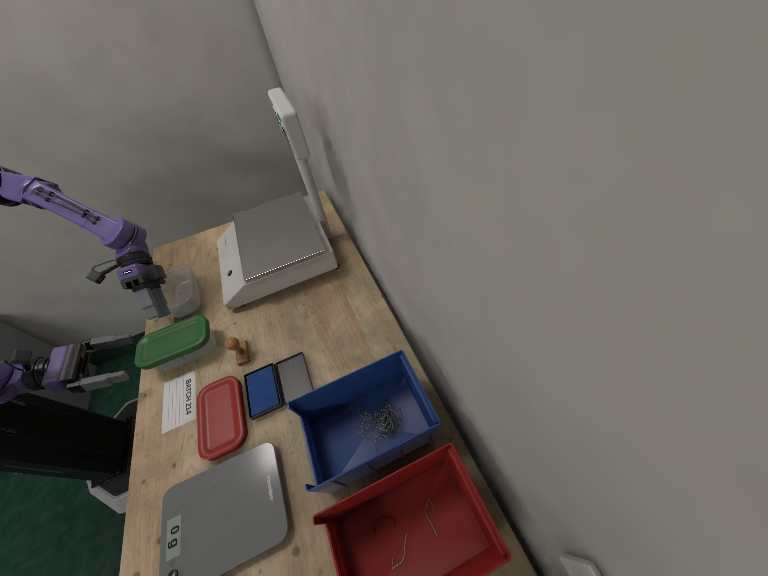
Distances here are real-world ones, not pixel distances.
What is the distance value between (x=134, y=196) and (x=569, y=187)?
169.2 cm

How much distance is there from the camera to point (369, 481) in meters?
0.557

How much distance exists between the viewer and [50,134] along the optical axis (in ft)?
3.483

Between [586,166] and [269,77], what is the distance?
1434mm

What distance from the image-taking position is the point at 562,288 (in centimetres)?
18.8

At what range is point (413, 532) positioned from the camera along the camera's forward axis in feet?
1.647

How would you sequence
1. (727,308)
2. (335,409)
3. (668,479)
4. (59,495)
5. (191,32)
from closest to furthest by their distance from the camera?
(727,308)
(668,479)
(335,409)
(191,32)
(59,495)

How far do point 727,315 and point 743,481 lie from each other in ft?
0.270

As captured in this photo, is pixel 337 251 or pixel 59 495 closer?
pixel 337 251

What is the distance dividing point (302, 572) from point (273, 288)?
61.1 centimetres

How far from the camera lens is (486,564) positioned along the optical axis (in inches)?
16.02

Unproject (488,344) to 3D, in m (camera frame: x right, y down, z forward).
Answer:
(0.115, 0.062, 0.326)

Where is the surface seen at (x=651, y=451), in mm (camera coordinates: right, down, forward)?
(156, 95, 173)

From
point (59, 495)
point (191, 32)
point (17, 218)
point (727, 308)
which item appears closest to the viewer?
point (727, 308)

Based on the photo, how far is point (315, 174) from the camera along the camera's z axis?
1383 millimetres

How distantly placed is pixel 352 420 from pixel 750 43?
2.180 ft

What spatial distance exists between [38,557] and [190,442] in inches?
59.93

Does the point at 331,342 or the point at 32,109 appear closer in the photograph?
the point at 331,342

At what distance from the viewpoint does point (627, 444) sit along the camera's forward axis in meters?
0.188

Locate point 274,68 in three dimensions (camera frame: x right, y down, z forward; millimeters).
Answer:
(-438, -878, 1184)

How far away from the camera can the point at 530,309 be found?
0.229m

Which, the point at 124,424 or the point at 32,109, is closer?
the point at 32,109

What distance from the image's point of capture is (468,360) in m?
0.407
